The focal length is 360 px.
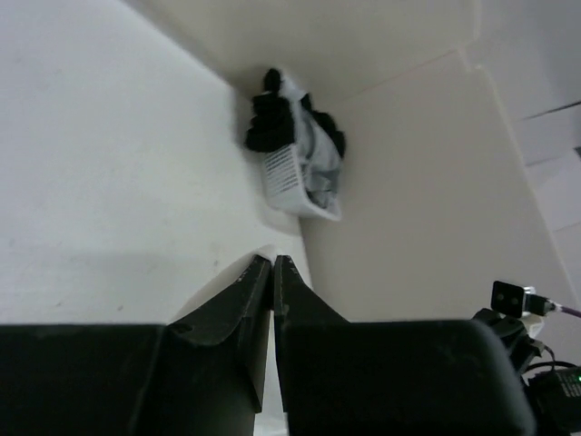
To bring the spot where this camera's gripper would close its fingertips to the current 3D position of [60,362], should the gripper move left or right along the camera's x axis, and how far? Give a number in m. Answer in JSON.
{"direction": "left", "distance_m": 0.016}

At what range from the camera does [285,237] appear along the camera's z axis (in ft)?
2.81

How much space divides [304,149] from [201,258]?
1.345ft

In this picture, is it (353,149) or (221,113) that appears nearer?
(221,113)

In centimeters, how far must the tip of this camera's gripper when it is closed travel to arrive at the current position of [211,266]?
44.7

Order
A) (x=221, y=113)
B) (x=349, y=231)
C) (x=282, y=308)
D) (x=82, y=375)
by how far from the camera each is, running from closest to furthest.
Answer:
(x=82, y=375) → (x=282, y=308) → (x=221, y=113) → (x=349, y=231)

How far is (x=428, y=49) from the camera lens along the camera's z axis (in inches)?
33.72

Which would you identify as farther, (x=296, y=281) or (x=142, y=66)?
(x=142, y=66)

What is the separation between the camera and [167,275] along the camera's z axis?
0.49 metres

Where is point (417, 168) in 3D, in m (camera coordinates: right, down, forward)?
(0.334, -0.137, 0.883)

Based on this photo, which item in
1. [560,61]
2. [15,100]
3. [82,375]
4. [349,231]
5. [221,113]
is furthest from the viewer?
[560,61]

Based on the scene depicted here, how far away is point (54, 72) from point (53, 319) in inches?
11.35

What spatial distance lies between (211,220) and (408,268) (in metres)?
0.50

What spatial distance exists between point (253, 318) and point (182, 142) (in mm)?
558

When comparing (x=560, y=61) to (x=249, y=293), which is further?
(x=560, y=61)

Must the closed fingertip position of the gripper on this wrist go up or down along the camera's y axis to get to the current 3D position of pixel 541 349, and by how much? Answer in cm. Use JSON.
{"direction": "down", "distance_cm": 12.4}

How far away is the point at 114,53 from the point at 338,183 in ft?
1.93

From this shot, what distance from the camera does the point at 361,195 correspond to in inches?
37.07

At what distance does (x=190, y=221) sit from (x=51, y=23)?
1.013 feet

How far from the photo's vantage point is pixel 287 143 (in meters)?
0.76

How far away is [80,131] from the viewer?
42.7 cm

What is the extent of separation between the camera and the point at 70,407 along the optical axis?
0.03m

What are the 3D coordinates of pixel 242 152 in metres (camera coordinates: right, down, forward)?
(-0.090, -0.157, 0.782)

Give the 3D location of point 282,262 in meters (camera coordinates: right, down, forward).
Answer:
(0.000, 0.014, 0.131)

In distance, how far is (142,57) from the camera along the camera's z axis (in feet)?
1.86

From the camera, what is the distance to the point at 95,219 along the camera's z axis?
1.356 ft

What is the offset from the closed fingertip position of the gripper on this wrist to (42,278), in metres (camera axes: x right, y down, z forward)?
(-0.232, 0.038, 0.194)
